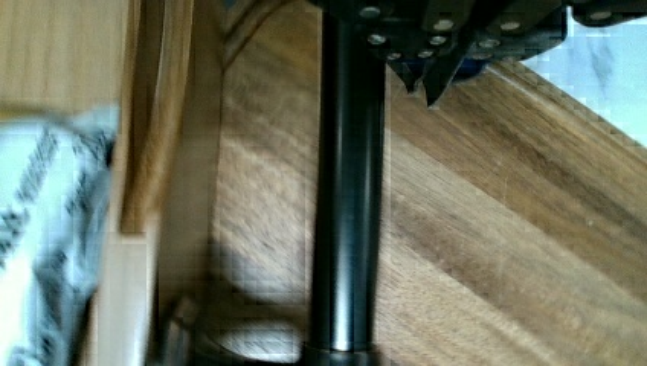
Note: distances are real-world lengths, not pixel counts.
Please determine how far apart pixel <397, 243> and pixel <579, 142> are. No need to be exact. Estimated: 4 in.
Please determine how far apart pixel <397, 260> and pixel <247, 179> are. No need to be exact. Estimated: 3 in.
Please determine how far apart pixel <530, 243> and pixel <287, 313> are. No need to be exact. Estimated: 5 in.
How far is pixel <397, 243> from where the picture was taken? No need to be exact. It's 8 in away.
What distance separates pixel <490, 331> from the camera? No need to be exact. It's about 8 in away.
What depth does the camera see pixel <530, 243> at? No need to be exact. Its depth is about 9 in.
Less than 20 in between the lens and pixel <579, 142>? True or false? True.
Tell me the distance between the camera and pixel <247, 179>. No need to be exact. Pixel <247, 179> sits about 8 in away.
